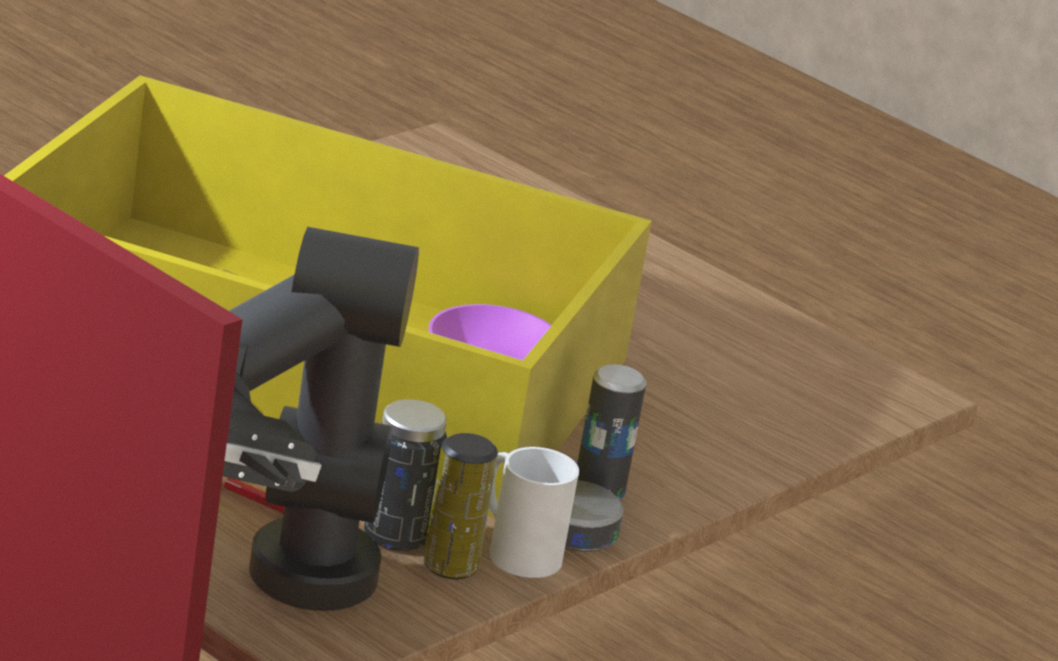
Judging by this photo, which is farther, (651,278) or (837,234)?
(837,234)

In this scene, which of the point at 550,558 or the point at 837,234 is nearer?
the point at 550,558

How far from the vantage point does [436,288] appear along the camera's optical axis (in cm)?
352.4

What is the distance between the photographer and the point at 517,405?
3.10 m

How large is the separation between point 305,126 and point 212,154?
0.12 metres

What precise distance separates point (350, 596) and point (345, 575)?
0.072 ft

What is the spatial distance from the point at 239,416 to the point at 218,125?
927 mm

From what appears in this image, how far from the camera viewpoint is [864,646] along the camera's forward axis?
4696 mm

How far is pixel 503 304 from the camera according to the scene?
3.50 metres

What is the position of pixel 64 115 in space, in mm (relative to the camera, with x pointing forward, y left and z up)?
(5930, 855, 397)

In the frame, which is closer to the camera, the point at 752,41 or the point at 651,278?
the point at 651,278

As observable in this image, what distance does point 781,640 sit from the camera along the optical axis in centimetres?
467.5

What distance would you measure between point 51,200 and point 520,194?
1.629 ft

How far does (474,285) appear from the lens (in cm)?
350.7

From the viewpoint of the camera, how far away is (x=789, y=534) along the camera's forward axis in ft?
16.26

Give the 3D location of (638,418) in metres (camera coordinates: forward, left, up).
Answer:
(3.179, -0.108, -0.087)

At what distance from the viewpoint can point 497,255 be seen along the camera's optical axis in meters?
3.48
